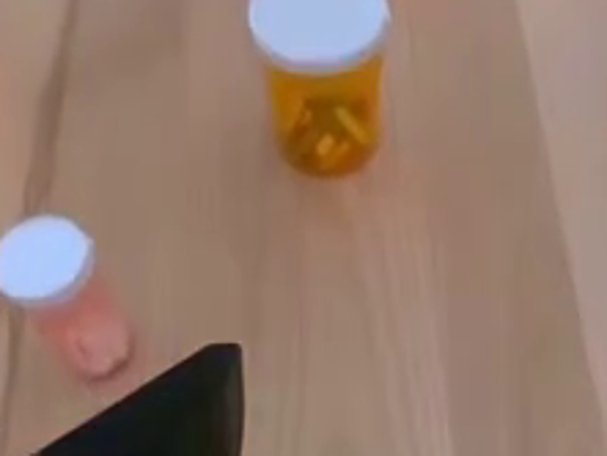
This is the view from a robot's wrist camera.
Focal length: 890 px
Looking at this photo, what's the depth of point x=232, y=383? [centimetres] 10 cm.
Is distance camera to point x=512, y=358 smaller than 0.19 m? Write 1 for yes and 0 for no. 0
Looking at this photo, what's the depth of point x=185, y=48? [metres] 0.37 m.
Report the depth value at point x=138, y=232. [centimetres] 33 cm.
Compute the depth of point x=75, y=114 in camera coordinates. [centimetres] 36 cm.
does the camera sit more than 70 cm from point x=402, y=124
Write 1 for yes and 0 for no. 0
